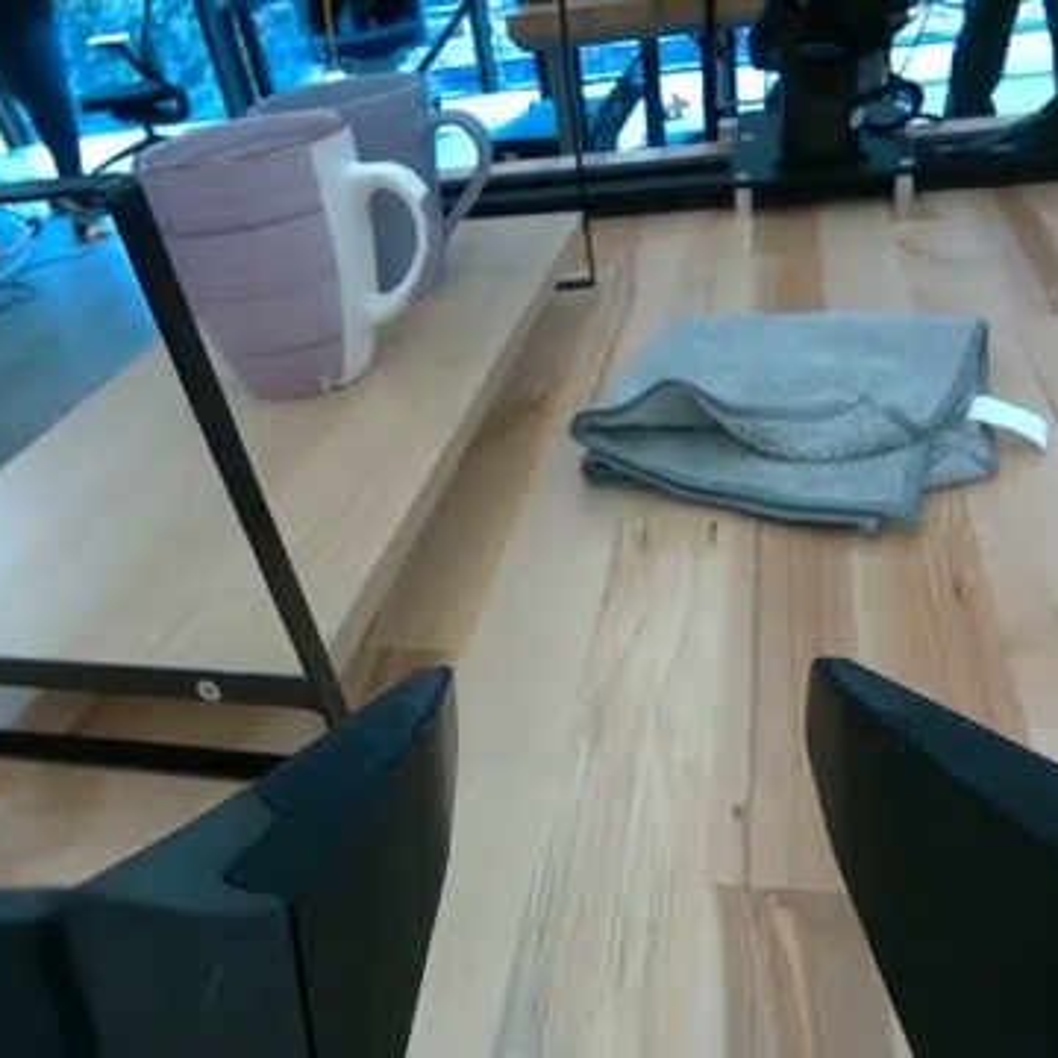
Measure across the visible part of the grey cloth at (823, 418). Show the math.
Actual size ≈ 15.9 cm
Edge pixels: (589, 410), (974, 424)
Size in pixels = √((974 − 589)² + (424 − 410)²) = 385 px
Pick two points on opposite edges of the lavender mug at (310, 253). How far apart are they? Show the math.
Actual size ≈ 11.8 cm
Edge pixels: (256, 117), (358, 371)
Size in pixels = √((358 − 256)² + (371 − 117)²) = 274 px
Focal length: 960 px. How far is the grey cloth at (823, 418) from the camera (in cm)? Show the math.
Depth = focal length × actual size ÷ size in pixels = 960 × 15.9 ÷ 385 = 39.6 cm
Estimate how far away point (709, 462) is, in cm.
39.3
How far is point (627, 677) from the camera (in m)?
0.311
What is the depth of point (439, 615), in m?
0.352
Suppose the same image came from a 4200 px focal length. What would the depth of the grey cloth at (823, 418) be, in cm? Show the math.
Depth = focal length × actual size ÷ size in pixels = 4200 × 15.9 ÷ 385 = 173.5 cm
